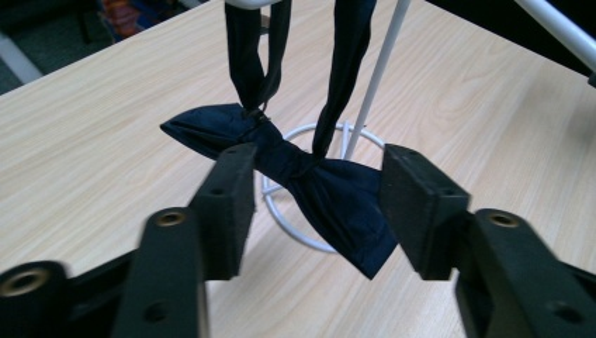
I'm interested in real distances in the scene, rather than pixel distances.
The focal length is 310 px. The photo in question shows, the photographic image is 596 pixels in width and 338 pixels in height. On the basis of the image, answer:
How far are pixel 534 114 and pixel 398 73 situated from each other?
169 mm

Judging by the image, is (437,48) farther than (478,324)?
Yes

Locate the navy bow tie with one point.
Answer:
(302, 175)

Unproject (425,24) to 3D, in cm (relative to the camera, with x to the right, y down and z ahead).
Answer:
(18.6, -21.2, 44.4)

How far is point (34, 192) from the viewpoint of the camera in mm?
251

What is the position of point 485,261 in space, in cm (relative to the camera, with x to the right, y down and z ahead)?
(4.1, 2.0, 6.6)

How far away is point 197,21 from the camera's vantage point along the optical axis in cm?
39.8

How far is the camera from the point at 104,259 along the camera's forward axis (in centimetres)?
22.8

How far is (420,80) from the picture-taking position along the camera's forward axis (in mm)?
375

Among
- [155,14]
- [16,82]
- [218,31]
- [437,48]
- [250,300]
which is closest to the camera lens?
[250,300]

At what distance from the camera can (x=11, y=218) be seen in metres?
0.238

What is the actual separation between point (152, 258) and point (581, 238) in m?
0.362

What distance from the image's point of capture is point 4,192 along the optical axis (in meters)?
0.249

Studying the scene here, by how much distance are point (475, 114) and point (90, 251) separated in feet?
1.326

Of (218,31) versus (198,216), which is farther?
(218,31)

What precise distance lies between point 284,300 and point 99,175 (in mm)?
192

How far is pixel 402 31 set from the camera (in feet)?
1.408

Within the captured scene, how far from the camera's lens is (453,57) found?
1.341ft
